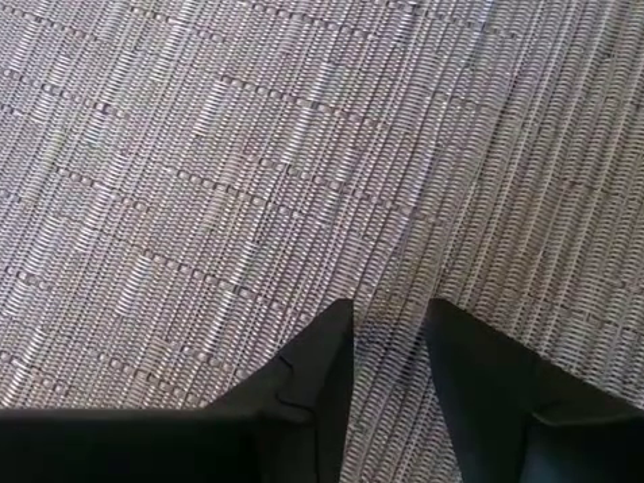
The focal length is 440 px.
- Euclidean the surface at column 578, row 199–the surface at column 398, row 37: 61 mm
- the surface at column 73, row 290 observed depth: 121 mm
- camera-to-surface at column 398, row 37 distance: 113 mm
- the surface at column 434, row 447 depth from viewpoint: 99 mm
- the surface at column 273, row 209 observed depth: 113 mm
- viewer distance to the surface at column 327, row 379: 66 mm
